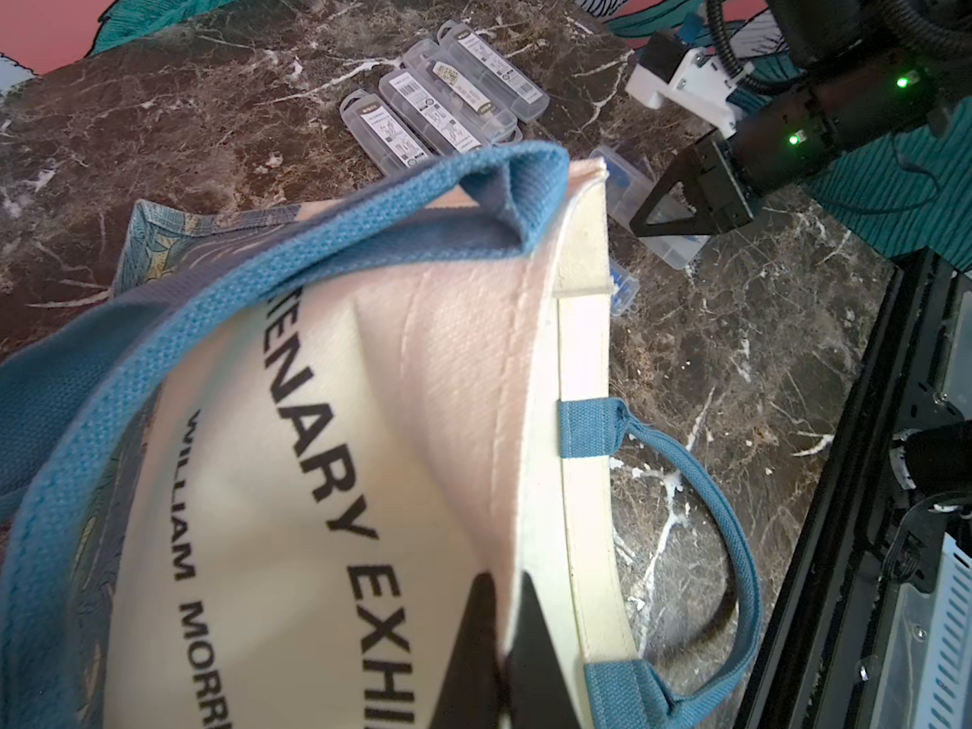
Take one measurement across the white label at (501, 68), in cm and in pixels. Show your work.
Physical span ≈ 10.6 cm
Edges: (465, 36), (536, 99)
Span in the image = √((536 - 465)² + (99 - 36)²) = 95 px
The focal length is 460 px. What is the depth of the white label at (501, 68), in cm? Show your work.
Depth = focal length × physical span / span in the image = 460 × 10.6 / 95 = 51.3 cm
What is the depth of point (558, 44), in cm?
58.3
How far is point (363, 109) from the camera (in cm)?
44.0
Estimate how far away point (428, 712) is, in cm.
9.4
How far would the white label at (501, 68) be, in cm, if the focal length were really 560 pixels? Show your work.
Depth = focal length × physical span / span in the image = 560 × 10.6 / 95 = 62.5 cm
